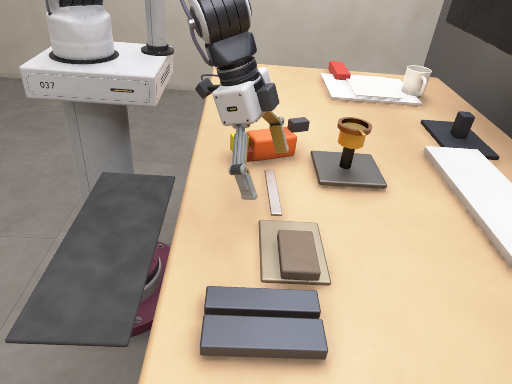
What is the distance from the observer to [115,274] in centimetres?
59.1

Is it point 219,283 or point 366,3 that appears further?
point 366,3

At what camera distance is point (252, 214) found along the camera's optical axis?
751 mm

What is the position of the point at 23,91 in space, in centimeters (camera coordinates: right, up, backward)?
(-176.0, 76.1, -302.0)

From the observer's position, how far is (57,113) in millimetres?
2752

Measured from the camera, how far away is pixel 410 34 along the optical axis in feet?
10.154

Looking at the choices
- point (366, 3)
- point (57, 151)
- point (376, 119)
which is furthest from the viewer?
point (366, 3)

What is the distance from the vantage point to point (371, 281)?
631 millimetres

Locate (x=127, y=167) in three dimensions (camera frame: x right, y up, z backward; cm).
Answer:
(-38.9, 7.4, -120.6)

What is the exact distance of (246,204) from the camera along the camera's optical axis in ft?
2.545

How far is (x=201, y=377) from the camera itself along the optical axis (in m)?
0.477

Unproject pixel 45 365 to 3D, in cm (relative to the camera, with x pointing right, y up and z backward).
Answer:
(-65.9, -54.4, -125.0)

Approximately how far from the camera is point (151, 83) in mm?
944

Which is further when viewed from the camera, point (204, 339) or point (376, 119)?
point (376, 119)

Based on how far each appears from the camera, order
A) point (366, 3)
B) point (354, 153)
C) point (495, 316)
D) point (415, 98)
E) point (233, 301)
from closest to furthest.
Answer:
1. point (233, 301)
2. point (495, 316)
3. point (354, 153)
4. point (415, 98)
5. point (366, 3)

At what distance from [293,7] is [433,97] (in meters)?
1.925

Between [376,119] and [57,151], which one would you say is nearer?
[376,119]

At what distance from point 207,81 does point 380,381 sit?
52.1 centimetres

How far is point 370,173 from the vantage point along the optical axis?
88.5cm

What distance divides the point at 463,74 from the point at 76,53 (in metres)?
1.516

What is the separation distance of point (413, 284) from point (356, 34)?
2.859 m

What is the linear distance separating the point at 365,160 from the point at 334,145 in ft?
0.366

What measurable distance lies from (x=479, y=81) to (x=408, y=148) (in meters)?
0.797
